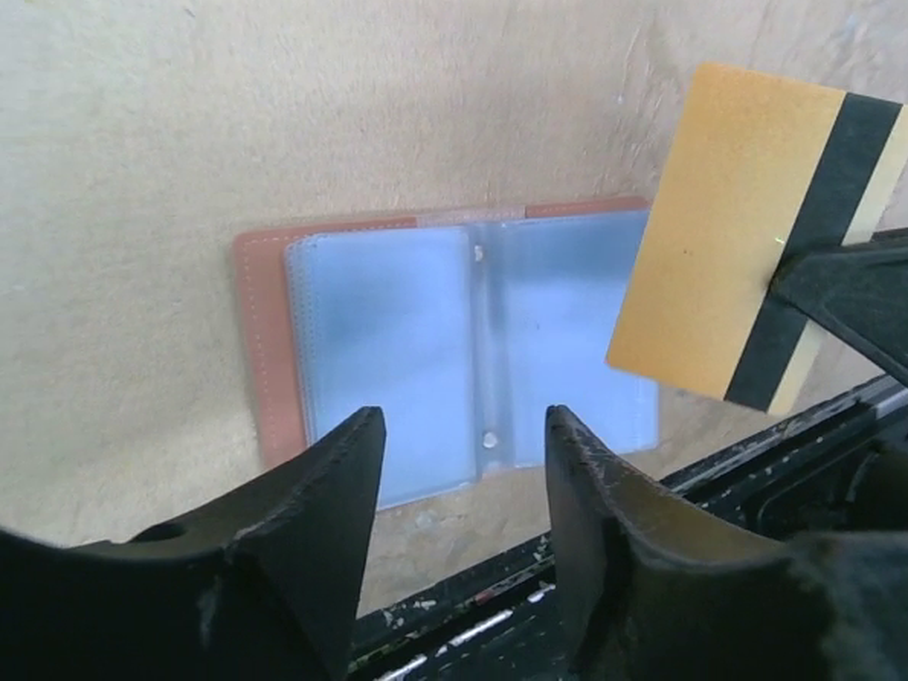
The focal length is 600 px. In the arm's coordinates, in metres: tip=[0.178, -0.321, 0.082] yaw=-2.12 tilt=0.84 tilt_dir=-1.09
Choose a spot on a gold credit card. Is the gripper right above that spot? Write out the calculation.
Gold credit card: at (785, 168)
Going straight down, the gripper lands at: (384, 374)
Offset right in the image ≈ 0.069 m
Offset up in the image ≈ 0.062 m
Image right, in the arm's axes = (cos(yaw), sin(yaw)) = (cos(-2.12), sin(-2.12)) = (-0.522, -0.853)
Image up, in the arm's axes = (-sin(yaw), cos(yaw)) = (0.853, -0.522)
Move = offset right × image right + offset up × image up = 0.069 × (-0.522, -0.853) + 0.062 × (0.853, -0.522) = (0.017, -0.091) m
Target = tip + move = (0.178, -0.321) + (0.017, -0.091) = (0.195, -0.412) m
Distance to move = √(0.017² + (-0.091)²) = 0.093 m
Lined up (within 0.02 m)? 0.093 ≥ 0.02, so no
